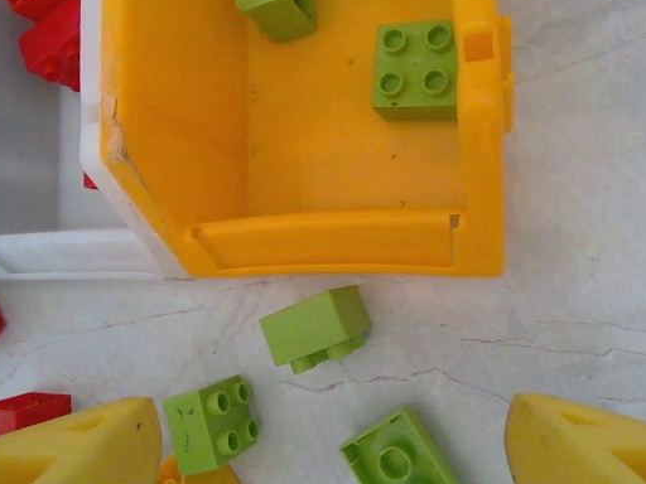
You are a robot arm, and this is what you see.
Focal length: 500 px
From the camera's viewpoint, the farther of the orange bin at (329, 240) and pixel (641, 444) is the orange bin at (329, 240).
The depth of pixel (136, 1) is 16.4 cm.
The direct distance between pixel (356, 440) and the orange bin at (329, 240) works out to 8.1 cm.
Of pixel (6, 478) and pixel (297, 56), the one with the larger depth is pixel (297, 56).
The distance from pixel (136, 1) to pixel (621, 342) is 20.2 cm.
